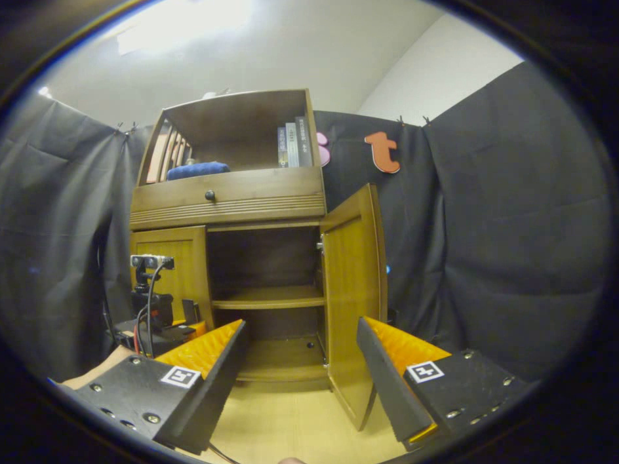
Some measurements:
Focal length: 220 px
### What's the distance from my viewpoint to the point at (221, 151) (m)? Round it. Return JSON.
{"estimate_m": 0.90}

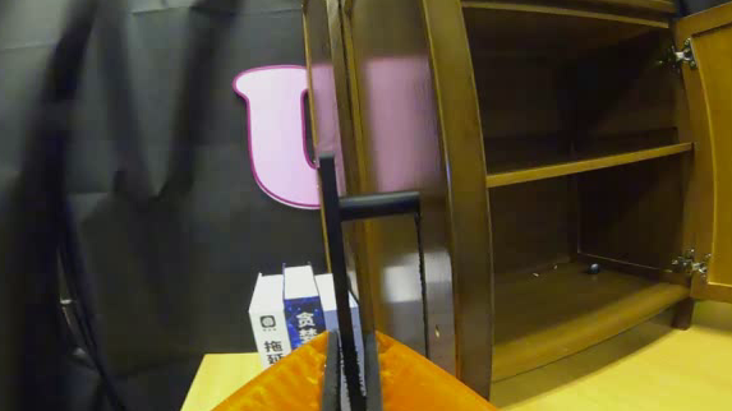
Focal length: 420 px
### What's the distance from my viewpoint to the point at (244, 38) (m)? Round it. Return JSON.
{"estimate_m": 0.68}

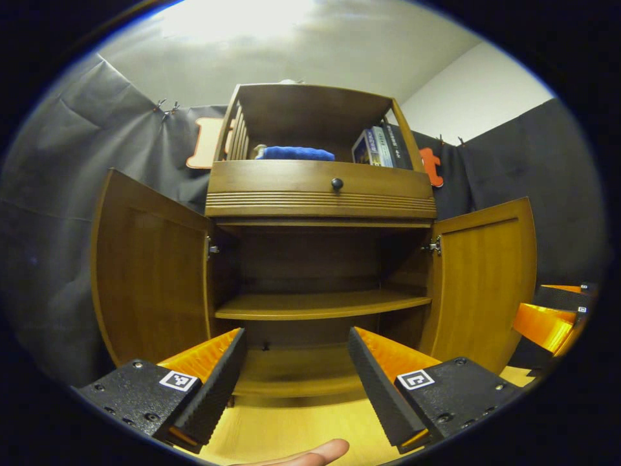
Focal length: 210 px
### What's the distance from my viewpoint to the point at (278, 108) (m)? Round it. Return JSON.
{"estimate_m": 0.65}

